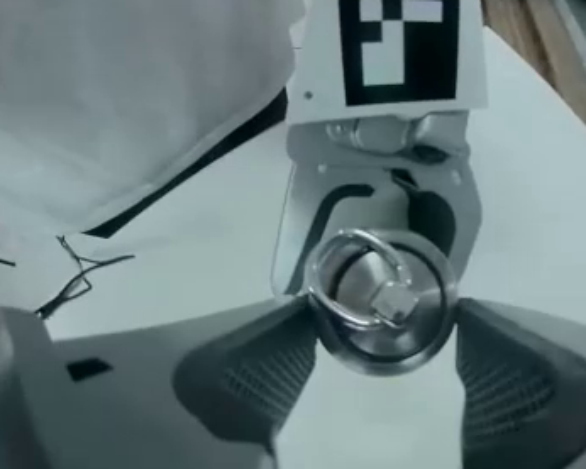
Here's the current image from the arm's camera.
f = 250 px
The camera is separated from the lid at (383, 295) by 10.0 centimetres.
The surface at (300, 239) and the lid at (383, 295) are 5.9 centimetres apart.
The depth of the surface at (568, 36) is 66.1 centimetres.
